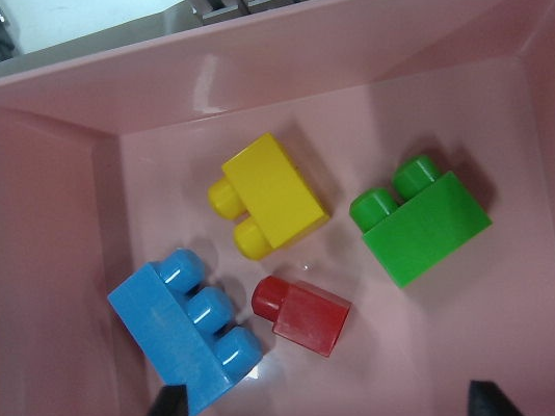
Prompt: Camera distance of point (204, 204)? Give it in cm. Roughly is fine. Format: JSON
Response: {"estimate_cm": 34}

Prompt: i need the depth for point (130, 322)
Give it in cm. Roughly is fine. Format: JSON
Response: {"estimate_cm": 31}

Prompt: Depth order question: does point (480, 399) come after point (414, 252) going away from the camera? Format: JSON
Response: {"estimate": false}

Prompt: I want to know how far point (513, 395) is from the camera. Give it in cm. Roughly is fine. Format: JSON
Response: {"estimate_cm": 28}

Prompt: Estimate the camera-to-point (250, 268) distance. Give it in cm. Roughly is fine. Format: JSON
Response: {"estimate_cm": 33}

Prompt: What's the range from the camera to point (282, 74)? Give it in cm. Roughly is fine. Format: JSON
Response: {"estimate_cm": 29}

